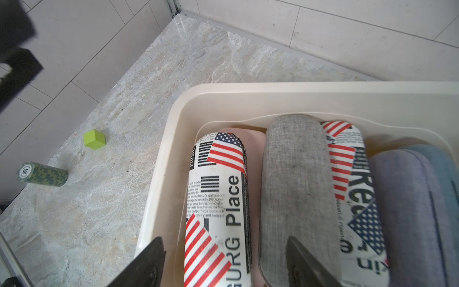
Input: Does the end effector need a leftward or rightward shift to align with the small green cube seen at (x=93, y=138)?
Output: left
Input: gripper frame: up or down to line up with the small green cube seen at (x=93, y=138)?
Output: down
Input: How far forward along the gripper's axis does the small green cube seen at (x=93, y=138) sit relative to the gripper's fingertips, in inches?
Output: 11.6 in
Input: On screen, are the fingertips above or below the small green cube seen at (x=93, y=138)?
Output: below
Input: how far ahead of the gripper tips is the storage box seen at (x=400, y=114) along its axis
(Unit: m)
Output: 0.106 m
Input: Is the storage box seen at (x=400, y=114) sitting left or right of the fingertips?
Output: right
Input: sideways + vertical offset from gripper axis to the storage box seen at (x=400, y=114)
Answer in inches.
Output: 7.3 in right / 1.8 in up
